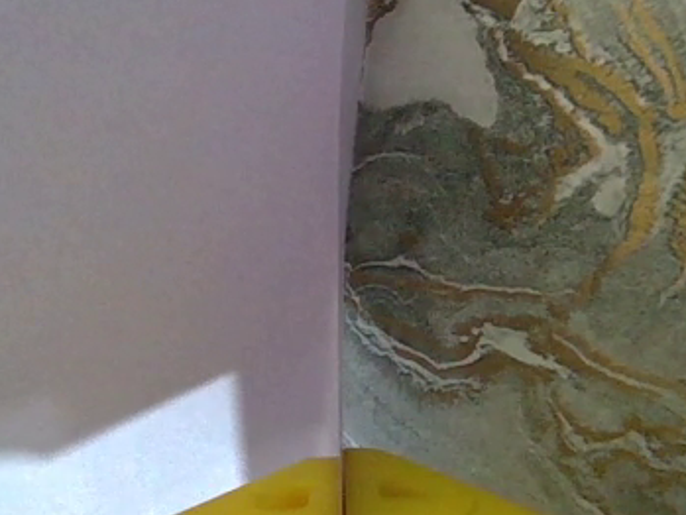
Q: Pixel (606, 335) and the paper plane near (79, 122): distance?
1. 8.5 centimetres
2. 5.7 centimetres
3. 12.7 centimetres
A: 1. 8.5 centimetres
Q: which is deeper pixel (606, 335) or the paper plane near (79, 122)
1. pixel (606, 335)
2. the paper plane near (79, 122)
A: 2. the paper plane near (79, 122)
Q: what is distance of pixel (103, 286) to the camera
1. 12.7 centimetres
2. 8.3 centimetres
3. 19.4 centimetres
A: 1. 12.7 centimetres
